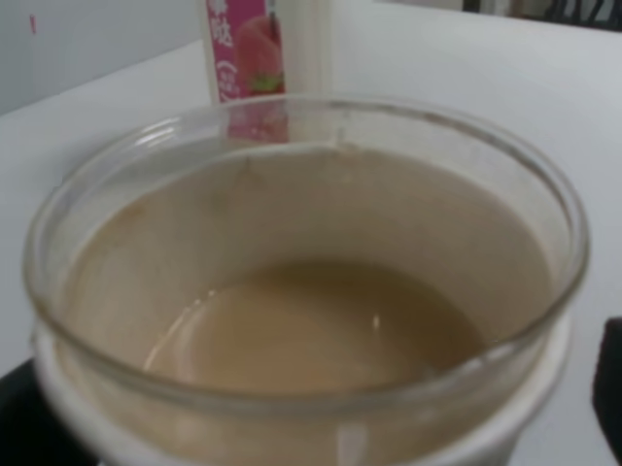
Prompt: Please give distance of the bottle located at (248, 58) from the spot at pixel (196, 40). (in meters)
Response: Roughly 0.193 metres

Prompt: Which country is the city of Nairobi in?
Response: Nairobi is in Kenya.

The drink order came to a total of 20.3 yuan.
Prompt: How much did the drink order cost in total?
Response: 20.3 yuan

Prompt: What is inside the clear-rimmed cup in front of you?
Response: A light brown liquid

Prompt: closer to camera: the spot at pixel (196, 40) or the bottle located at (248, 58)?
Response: The bottle located at (248, 58)

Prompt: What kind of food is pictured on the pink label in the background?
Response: Fruit

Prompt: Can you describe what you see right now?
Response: A close-up of a clear-rimmed cup partly filled with light brown liquid on a white surface, with a container with a pink label standing behind it.

